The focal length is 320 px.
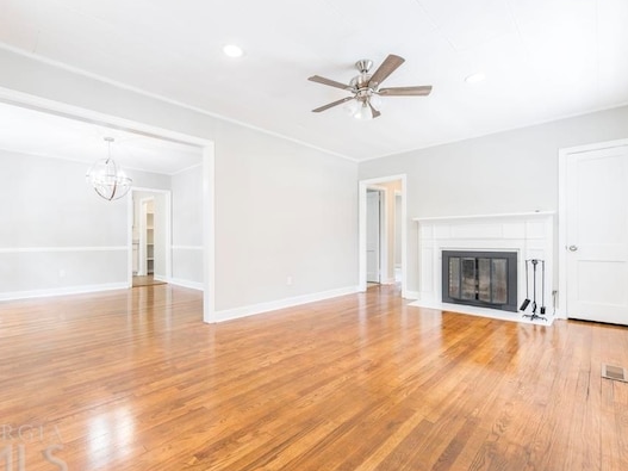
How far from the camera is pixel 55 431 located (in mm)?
1691

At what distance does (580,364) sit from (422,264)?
282cm

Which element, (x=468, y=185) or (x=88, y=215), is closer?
(x=468, y=185)

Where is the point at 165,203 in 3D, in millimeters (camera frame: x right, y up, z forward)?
(-3768, 807, 7919)

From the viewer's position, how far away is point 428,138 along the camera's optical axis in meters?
5.30

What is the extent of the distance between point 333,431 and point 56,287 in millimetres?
6626

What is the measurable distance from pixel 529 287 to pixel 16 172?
28.3ft

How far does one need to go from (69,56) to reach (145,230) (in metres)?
6.90

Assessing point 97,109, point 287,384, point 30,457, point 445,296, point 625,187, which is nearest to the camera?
point 30,457

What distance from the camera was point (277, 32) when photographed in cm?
251

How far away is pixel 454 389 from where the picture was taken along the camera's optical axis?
2.33 meters

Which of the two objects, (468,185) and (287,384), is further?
(468,185)

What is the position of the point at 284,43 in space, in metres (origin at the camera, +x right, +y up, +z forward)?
(-0.25, 1.57, 2.65)

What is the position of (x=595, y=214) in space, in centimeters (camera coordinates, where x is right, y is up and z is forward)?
(350, 26, 425)

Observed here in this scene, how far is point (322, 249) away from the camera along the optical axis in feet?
19.0

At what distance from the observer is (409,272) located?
19.1ft

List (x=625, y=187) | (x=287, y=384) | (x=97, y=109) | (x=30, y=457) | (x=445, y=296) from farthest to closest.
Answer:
(x=445, y=296), (x=625, y=187), (x=97, y=109), (x=287, y=384), (x=30, y=457)

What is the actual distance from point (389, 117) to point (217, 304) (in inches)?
130

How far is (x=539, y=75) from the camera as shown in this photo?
3320 millimetres

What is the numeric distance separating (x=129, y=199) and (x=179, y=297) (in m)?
2.80

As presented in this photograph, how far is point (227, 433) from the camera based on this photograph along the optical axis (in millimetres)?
1736

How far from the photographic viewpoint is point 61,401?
6.66 feet

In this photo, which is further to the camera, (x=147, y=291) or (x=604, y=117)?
(x=147, y=291)
